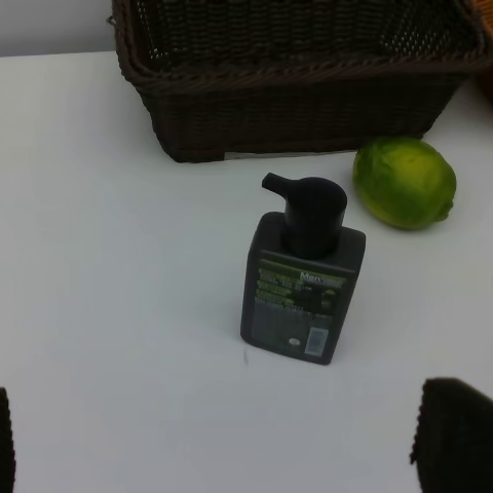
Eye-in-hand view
In image pixels, stepping by dx = x of the green citrus at pixel 404,180 minus x of the dark bottle at pixel 304,256 moves you which way, left or right?
right
In standard image coordinates, where y grows downward, which of the dark bottle at pixel 304,256 or the green citrus at pixel 404,180 has the smaller y value?
the green citrus
If a finger tracing straight across the picture must touch the dark bottle at pixel 304,256 before the green citrus at pixel 404,180, does it start from the right or left?
left
